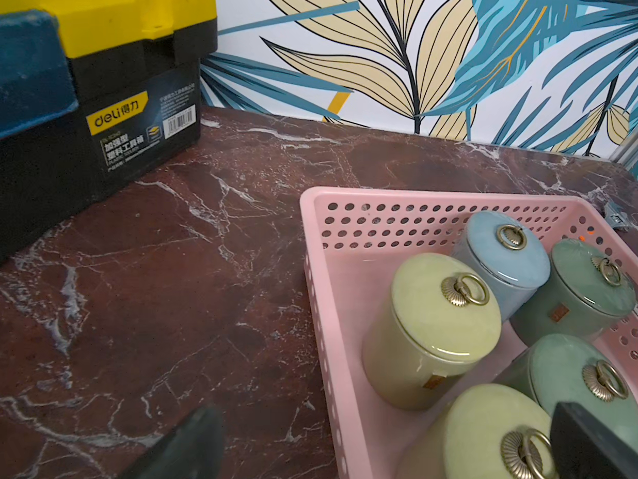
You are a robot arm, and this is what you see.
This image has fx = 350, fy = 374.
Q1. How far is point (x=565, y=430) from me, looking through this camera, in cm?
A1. About 8.0 centimetres.

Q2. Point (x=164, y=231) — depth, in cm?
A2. About 34.0 centimetres.

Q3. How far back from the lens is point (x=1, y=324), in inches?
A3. About 10.8 inches.

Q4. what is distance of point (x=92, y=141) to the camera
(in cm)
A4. About 30.3 centimetres.

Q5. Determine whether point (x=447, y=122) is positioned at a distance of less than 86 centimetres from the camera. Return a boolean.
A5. True

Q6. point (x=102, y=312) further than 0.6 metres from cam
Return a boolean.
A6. False

